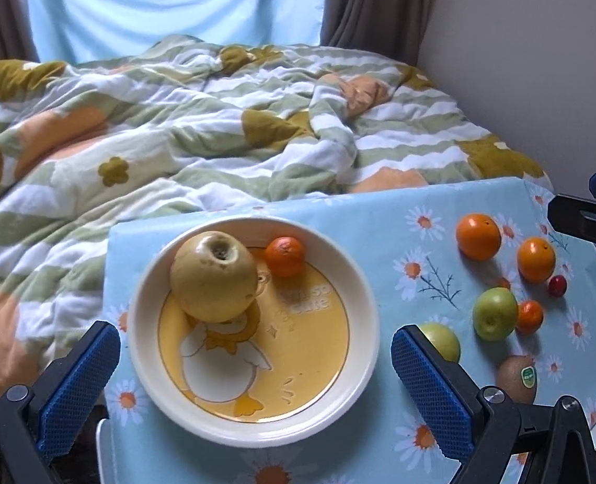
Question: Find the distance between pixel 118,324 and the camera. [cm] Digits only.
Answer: 24.9

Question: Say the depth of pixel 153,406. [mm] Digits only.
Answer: 213

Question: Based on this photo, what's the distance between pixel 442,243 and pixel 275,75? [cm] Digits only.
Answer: 79.7

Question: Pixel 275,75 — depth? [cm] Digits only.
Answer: 91.1

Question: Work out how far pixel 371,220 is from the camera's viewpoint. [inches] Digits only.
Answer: 14.2

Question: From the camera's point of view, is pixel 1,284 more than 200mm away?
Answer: yes

